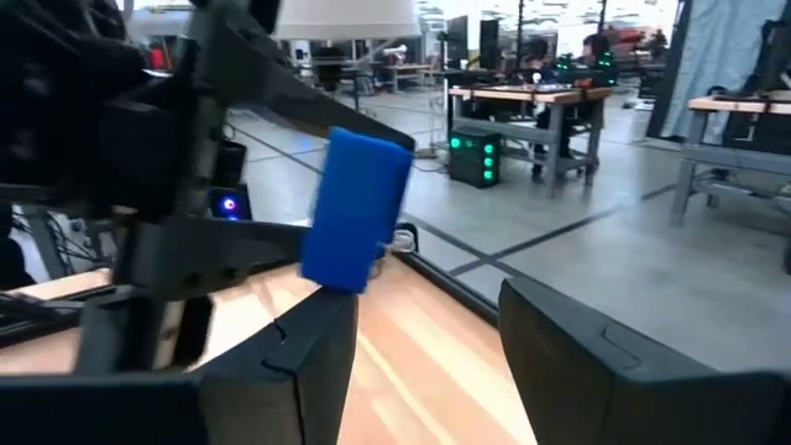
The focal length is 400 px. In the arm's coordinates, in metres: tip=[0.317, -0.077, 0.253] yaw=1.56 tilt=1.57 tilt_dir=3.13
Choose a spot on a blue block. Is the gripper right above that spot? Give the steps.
Blue block: pixel (356, 211)
Going straight down, the gripper lands: below the picture
Gap right in the picture ≈ -0.017 m
Gap up in the picture ≈ -0.005 m (measured parallel to the ground, though from here the point appears above the landing spot)
Picture right, in the arm's axes = (cos(yaw), sin(yaw)) = (cos(1.56), sin(1.56)) = (0.011, 1.000)
Picture up, in the arm's axes = (-sin(yaw), cos(yaw)) = (-1.000, 0.011)
Move = gap right × picture right + gap up × picture up = -0.017 × (0.011, 1.000) + (-0.005) × (-1.000, 0.011) = (0.005, -0.017) m
Goal = tip + move = (0.317, -0.077) + (0.005, -0.017) = (0.322, -0.094) m
Distance to move = √(0.005² + (-0.017)²) = 0.018 m
Lined up (within 0.02 m)? 0.018 < 0.02, so yes
